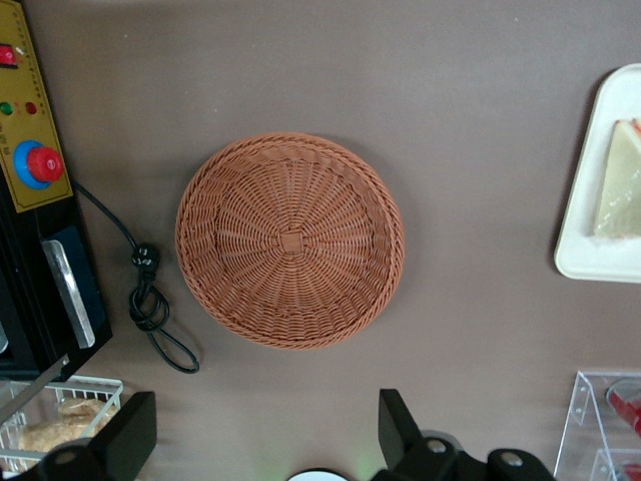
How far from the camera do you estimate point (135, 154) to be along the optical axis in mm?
521

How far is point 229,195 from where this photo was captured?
518 millimetres

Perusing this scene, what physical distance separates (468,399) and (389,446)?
0.552 meters

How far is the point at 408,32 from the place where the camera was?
0.449m

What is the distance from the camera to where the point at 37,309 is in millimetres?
469

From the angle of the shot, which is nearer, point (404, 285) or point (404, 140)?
point (404, 140)

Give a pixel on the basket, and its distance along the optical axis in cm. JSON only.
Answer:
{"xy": [291, 241], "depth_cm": 53.0}

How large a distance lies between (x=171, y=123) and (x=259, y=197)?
149mm

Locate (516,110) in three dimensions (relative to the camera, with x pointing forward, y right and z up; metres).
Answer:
(0.468, 0.234, 0.163)

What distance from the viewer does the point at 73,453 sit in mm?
97

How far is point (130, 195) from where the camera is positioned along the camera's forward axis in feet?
1.776

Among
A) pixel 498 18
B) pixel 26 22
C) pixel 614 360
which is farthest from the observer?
pixel 614 360

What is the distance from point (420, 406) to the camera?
627mm

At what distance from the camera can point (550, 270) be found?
53.4cm

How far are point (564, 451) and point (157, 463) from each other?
2.335ft

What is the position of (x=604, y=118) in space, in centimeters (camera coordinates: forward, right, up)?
(46.2, 33.7, 15.2)

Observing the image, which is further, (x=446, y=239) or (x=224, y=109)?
(x=446, y=239)

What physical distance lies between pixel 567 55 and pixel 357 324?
40.7 cm
